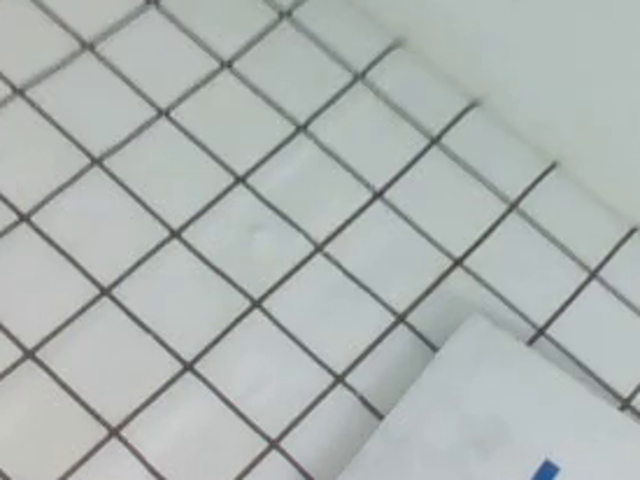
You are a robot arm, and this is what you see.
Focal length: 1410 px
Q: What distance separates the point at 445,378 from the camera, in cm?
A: 60.5 centimeters
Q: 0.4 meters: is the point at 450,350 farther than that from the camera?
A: yes
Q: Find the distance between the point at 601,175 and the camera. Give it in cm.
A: 65.9 centimeters
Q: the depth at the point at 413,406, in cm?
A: 59.7 centimeters
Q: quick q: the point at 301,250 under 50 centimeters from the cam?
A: no
